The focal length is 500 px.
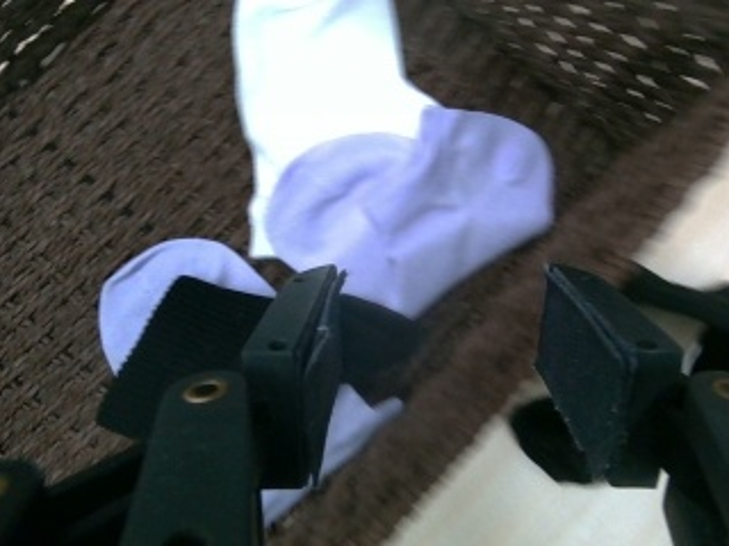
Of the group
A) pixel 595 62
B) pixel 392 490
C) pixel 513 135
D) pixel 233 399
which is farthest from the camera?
pixel 513 135

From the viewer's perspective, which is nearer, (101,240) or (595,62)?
(595,62)

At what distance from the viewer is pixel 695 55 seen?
0.163 meters

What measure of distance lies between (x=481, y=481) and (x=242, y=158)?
20.5 cm

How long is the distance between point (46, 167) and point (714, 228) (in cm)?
34.5

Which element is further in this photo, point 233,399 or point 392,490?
point 392,490

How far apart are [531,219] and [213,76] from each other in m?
0.174

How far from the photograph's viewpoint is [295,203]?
0.227 meters

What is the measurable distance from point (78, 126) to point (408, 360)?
19.9cm

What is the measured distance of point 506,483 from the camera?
251 mm

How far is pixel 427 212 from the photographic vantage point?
8.80 inches

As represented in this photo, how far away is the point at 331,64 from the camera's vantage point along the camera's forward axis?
0.797 ft

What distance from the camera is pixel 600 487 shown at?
25.2cm

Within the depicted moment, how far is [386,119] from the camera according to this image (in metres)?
0.235

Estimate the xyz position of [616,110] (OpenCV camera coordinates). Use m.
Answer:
(0.115, -0.074, 0.218)

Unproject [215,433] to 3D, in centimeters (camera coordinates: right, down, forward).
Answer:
(-1.8, 2.0, 6.3)

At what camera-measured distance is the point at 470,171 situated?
0.232 metres

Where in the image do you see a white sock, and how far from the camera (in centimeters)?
(367,194), 22.2 centimeters
